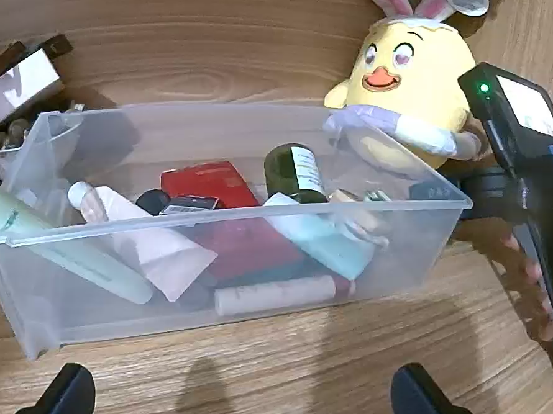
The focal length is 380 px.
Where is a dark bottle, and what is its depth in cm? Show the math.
Position in the image: (290, 167)
Edges: (266, 178), (319, 171)
Size in pixels = sqrt((319 - 266)^2 + (178 - 171)^2) = 53 px
True size ≈ 3.8 cm
Depth = focal length * true size / size in pixels = 380 * 3.8 / 53 = 27.2 cm
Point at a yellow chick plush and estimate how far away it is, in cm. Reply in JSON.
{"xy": [411, 63], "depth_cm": 30.5}
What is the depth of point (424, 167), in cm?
23.2
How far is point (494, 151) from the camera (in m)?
0.19
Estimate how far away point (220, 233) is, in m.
0.16
